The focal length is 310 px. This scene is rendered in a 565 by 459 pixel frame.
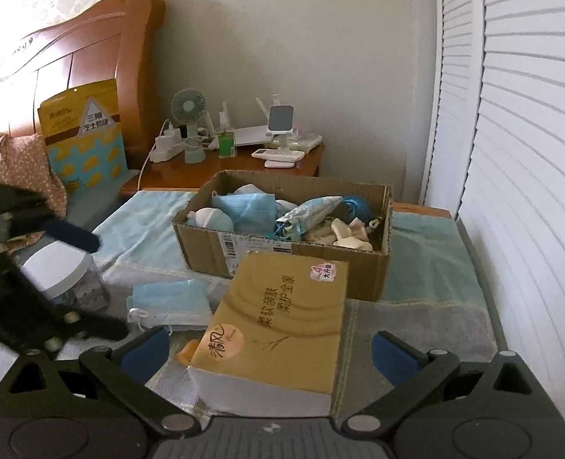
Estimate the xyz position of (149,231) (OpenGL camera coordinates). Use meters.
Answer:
(-0.198, 0.000, -0.445)

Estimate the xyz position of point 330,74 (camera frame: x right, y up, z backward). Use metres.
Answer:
(0.148, 0.474, -0.872)

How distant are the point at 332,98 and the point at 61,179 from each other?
2.790ft

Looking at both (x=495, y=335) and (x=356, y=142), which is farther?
(x=356, y=142)

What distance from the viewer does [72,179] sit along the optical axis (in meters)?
0.779

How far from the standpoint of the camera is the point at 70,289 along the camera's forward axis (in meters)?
0.275

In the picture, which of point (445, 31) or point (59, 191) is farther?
point (59, 191)

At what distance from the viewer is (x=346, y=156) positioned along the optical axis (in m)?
0.996

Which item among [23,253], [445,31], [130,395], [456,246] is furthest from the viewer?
[445,31]

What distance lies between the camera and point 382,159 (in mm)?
972

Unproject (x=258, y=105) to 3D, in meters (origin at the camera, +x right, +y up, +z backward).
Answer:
(-0.074, 0.405, -0.970)

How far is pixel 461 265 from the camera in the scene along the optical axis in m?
0.345

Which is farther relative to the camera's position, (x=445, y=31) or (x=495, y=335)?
(x=445, y=31)

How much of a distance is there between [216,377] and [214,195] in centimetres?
24.9

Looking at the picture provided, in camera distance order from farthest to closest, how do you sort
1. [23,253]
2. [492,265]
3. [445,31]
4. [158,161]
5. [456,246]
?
[158,161] → [445,31] → [23,253] → [456,246] → [492,265]

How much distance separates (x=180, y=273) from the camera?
359mm

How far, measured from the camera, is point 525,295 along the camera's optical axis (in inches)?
9.29

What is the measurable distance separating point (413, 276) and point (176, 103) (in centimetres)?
75.0

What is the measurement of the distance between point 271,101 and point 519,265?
0.872 meters

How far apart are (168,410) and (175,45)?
1.137 m

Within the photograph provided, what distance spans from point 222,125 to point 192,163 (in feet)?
0.442

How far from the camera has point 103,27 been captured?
0.810 meters

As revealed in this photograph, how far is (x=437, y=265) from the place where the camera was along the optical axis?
1.126 ft
